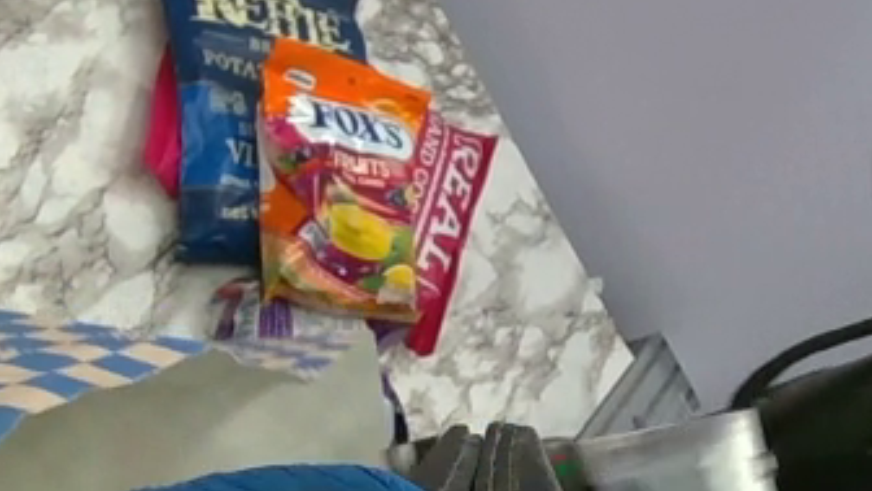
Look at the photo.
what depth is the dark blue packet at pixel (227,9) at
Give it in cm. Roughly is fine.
approximately 64 centimetres
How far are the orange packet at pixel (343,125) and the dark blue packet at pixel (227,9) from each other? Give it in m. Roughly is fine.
approximately 0.11 metres
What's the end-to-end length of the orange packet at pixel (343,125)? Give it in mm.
approximately 166 millimetres
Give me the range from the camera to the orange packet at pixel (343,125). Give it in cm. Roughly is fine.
approximately 64 centimetres
